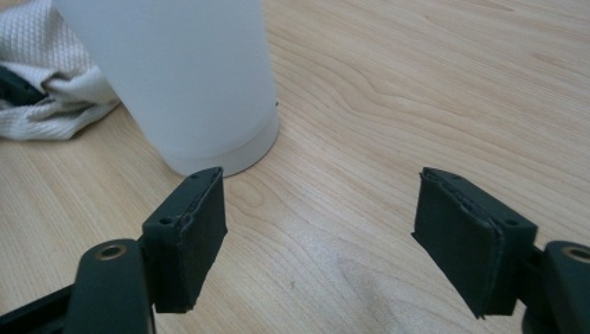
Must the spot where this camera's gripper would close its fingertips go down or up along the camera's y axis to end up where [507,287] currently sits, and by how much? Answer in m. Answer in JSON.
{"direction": "down", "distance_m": 0.018}

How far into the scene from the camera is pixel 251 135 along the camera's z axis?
0.172 metres

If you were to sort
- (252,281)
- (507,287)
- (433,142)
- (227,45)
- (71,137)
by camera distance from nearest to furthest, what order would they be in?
(507,287) < (227,45) < (252,281) < (433,142) < (71,137)

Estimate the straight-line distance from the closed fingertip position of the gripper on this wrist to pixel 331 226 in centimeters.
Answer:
5.7

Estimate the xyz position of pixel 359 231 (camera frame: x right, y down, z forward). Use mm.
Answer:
(35, 34, 159)

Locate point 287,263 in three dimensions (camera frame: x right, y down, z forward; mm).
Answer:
(-3, 49, 153)

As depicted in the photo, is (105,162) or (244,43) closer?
(244,43)

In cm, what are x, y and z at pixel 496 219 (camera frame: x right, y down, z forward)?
(4.5, 1.1, 6.6)

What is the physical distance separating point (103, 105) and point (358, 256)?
0.204 meters

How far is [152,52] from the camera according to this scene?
0.118 metres

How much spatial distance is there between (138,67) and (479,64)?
23.1 cm

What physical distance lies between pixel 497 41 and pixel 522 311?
0.212 metres

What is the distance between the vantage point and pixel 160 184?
187 mm

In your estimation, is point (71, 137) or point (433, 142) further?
point (71, 137)

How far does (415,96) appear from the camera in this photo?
21.2cm

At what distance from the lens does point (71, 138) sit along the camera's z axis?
21.5cm

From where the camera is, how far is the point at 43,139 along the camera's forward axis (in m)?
0.217

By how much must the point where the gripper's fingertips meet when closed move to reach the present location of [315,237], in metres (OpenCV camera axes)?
(0.002, 0.029, 0.047)

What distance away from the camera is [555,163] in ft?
0.568

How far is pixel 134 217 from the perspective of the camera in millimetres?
175

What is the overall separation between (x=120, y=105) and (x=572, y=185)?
0.300m

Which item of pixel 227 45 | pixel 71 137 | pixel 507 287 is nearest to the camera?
pixel 507 287

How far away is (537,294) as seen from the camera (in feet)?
0.199

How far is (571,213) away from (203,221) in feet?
0.605

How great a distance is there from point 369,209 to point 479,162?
7.4cm

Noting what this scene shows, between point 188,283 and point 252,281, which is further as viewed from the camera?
point 252,281

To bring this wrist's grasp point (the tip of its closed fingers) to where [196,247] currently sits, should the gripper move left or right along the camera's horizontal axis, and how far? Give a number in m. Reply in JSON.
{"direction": "left", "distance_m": 0.033}
